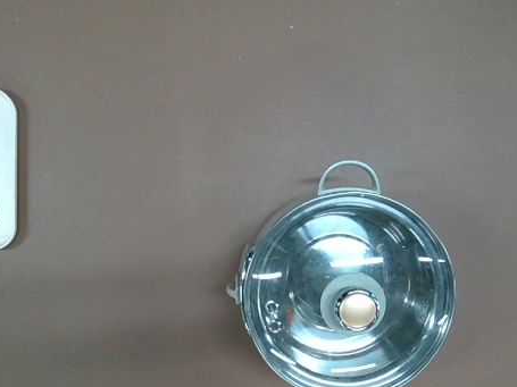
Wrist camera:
**I need the width of the pot.**
247 millimetres.

**Checking: how far is the pot from my camera right now?**
461 millimetres.

